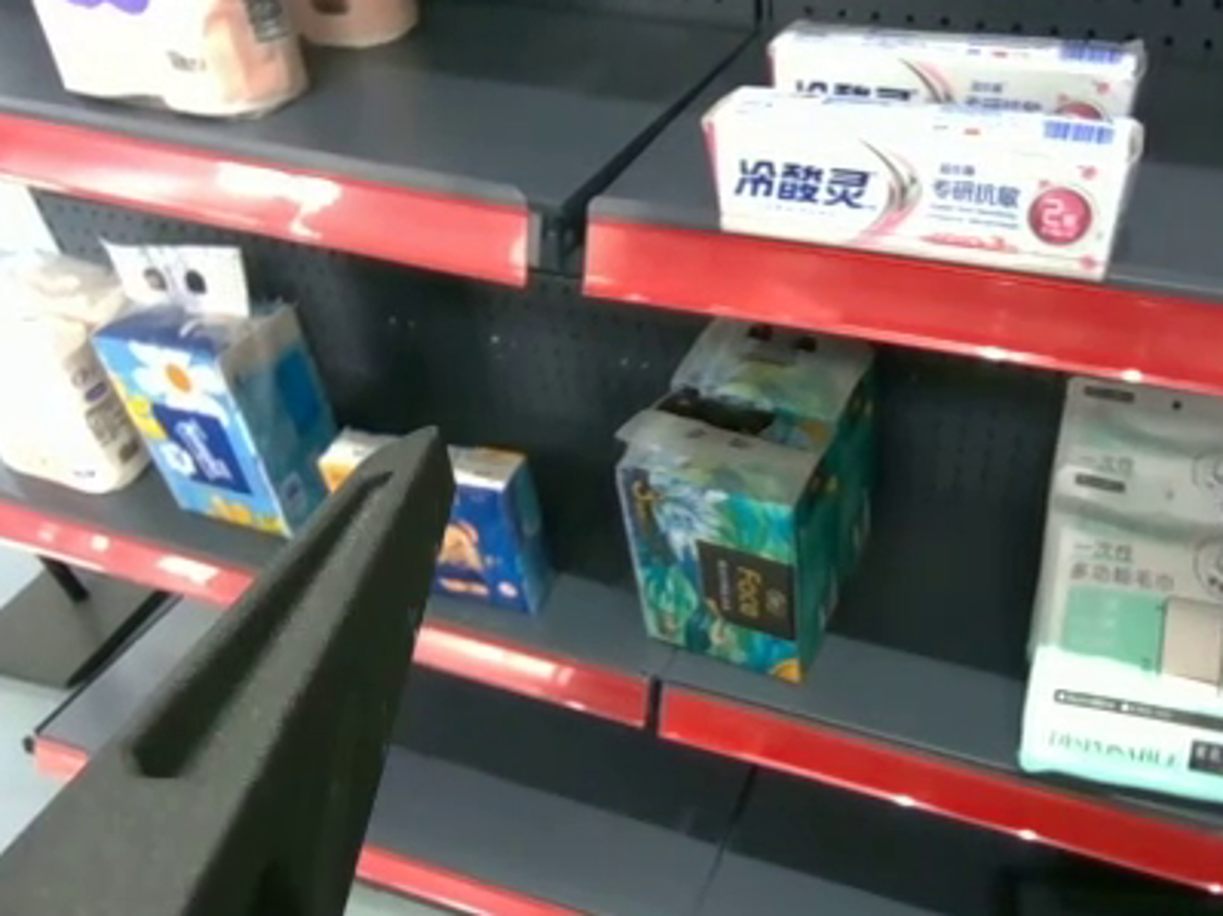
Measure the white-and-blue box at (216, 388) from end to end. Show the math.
Physical size ≈ 19.3 cm
Endpoints: (188, 312), (270, 531)
Size in pixels = √((270 − 188)² + (531 − 312)²) = 234 px
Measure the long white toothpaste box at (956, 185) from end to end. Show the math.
Physical size ≈ 18.9 cm
Endpoints: (714, 165), (1123, 200)
Size in pixels = √((1123 − 714)² + (200 − 165)²) = 410 px
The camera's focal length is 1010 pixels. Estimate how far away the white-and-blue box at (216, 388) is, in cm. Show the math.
Depth = focal length × physical size ÷ size in pixels = 1010 × 19.3 ÷ 234 = 83.3 cm
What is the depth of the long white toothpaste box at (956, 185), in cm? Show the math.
Depth = focal length × physical size ÷ size in pixels = 1010 × 18.9 ÷ 410 = 46.6 cm
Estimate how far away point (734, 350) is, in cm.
75.2
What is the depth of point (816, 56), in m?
0.540
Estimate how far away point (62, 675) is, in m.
1.404
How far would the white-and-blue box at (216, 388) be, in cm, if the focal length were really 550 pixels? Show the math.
Depth = focal length × physical size ÷ size in pixels = 550 × 19.3 ÷ 234 = 45.4 cm
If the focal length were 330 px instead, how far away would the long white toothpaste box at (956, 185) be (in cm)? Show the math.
Depth = focal length × physical size ÷ size in pixels = 330 × 18.9 ÷ 410 = 15.2 cm
